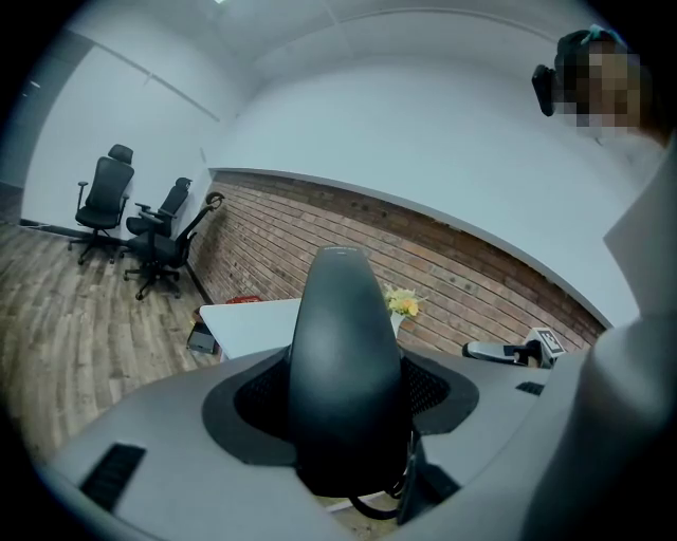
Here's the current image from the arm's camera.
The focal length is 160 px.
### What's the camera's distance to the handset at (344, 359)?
0.087 metres.

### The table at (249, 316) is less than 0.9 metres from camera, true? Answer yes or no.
Yes.

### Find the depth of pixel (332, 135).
0.809 metres.

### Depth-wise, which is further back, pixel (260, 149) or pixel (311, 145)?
Pixel (260, 149).

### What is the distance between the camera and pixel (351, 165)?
0.740 metres.

